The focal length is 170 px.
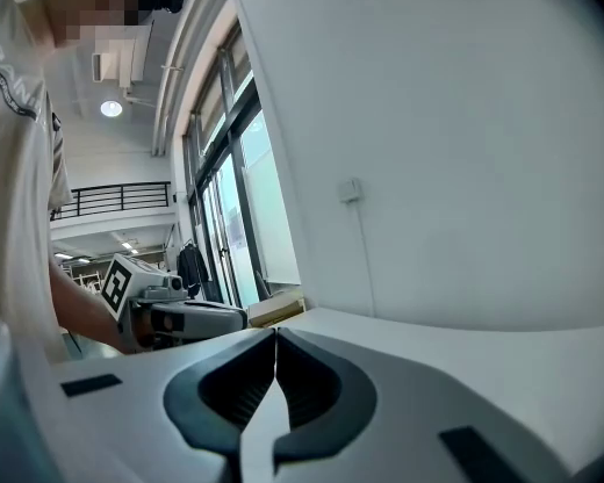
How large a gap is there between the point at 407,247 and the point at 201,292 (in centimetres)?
374.9

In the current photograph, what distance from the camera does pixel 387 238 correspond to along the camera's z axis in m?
0.59

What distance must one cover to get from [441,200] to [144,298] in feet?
2.27

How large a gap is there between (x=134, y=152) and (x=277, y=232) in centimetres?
525.2

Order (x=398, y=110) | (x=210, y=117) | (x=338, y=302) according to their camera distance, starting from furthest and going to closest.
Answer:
(x=210, y=117) > (x=338, y=302) > (x=398, y=110)

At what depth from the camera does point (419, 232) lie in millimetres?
511

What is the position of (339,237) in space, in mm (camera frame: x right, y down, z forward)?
(156, -17, 720)

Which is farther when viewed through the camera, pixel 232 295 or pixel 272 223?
pixel 232 295

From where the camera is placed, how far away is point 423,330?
431 millimetres

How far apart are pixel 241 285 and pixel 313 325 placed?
1748 mm

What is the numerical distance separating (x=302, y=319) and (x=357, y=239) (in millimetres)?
404

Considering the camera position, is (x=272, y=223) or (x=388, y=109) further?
(x=272, y=223)

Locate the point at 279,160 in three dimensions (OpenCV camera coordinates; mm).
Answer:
(-113, -427, 873)

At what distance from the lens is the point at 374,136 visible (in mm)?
552

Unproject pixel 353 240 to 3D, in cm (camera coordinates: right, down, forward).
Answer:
(20.2, -0.3, 67.9)

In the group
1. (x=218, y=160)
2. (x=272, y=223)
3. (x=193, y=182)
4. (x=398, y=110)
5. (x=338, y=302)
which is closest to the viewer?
(x=398, y=110)

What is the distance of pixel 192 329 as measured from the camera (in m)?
0.14

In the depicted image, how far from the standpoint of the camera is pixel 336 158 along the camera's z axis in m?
0.67

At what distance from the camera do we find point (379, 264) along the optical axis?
62.1 cm

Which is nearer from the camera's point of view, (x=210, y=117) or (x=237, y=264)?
(x=237, y=264)

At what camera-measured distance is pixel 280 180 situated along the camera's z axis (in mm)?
884

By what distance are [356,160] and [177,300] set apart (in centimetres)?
68.2

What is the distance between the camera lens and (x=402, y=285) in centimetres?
56.7
